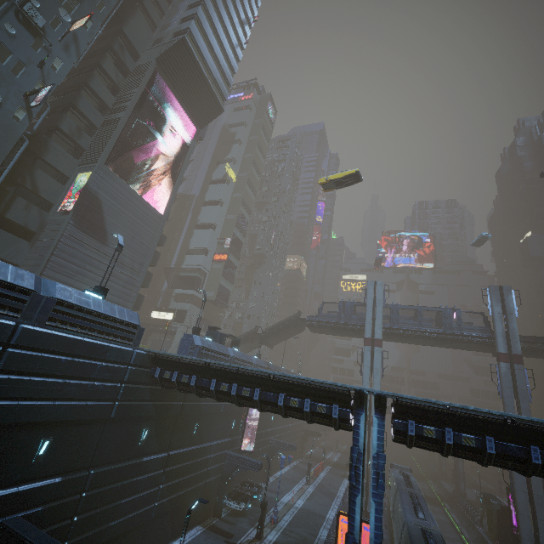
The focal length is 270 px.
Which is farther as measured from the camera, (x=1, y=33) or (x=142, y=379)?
(x=1, y=33)

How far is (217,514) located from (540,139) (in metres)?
104

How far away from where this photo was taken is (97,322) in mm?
14352

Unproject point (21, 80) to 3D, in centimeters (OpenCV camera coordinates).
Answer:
(-1907, -1460, 2072)

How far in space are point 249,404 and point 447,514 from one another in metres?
44.7

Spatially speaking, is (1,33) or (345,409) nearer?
(345,409)

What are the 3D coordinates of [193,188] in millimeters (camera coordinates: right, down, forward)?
(-18437, -19633, 63781)

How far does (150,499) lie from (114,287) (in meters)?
17.8

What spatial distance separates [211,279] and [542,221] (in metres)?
88.0

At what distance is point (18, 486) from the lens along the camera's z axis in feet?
36.1

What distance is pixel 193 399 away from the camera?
2092 centimetres

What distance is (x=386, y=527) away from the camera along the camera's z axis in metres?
27.7

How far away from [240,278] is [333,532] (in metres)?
55.9

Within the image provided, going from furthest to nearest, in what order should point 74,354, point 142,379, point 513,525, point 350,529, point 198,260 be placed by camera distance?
point 198,260 > point 513,525 > point 142,379 > point 74,354 > point 350,529

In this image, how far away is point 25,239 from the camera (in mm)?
22891

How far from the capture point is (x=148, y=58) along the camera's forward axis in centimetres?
3123

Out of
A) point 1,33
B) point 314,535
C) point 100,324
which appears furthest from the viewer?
point 314,535

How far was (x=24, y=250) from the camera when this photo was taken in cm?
2239

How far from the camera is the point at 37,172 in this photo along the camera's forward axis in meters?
23.1

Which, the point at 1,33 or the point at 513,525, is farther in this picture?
the point at 513,525

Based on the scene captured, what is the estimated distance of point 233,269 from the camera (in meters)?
59.3

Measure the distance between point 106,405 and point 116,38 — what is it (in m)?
36.5

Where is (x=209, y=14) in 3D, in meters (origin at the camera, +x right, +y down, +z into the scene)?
(-8.00, -33.05, 34.84)
